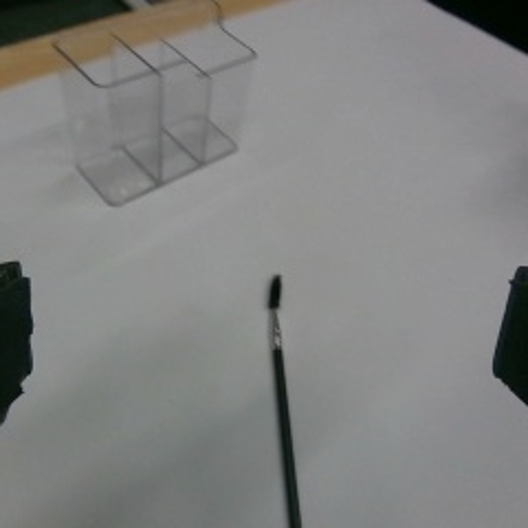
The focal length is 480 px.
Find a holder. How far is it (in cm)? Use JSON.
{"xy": [157, 75], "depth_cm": 29.2}
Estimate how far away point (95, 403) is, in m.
0.268
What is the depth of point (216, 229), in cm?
35.3
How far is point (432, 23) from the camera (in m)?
0.587
